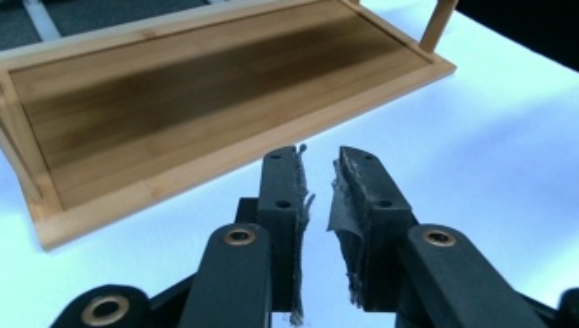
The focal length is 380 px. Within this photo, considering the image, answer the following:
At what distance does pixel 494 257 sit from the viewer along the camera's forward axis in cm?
30.0

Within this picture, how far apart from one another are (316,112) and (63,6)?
5.742 ft

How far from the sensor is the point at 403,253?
74 mm

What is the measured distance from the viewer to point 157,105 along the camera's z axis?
0.35 meters

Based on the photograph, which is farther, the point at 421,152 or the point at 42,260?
the point at 421,152

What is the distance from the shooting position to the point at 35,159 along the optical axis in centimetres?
29.0

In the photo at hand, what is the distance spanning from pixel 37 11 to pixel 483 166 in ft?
6.03

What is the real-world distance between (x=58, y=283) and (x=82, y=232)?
3.6cm

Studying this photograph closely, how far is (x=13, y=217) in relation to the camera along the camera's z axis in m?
0.27

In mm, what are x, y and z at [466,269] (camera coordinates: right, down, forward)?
(29, 17, 63)

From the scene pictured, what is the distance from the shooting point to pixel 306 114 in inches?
14.81

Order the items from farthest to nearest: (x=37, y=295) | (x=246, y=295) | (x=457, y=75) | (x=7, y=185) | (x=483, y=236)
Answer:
(x=457, y=75) > (x=483, y=236) > (x=7, y=185) > (x=37, y=295) > (x=246, y=295)

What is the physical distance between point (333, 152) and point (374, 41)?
0.702 feet

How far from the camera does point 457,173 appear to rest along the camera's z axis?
357 millimetres

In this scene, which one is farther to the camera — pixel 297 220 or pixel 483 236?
pixel 483 236

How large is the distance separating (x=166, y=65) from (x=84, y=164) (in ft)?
0.49

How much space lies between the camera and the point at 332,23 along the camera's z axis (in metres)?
0.51

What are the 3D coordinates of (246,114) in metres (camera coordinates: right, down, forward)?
(-0.041, -0.048, 0.365)

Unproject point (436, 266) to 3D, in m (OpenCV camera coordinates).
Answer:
(0.025, 0.017, 0.064)

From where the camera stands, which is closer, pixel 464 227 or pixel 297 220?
pixel 297 220

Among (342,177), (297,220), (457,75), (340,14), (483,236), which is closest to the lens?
(297,220)

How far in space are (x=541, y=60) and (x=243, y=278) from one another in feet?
2.01

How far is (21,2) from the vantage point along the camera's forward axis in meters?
1.63
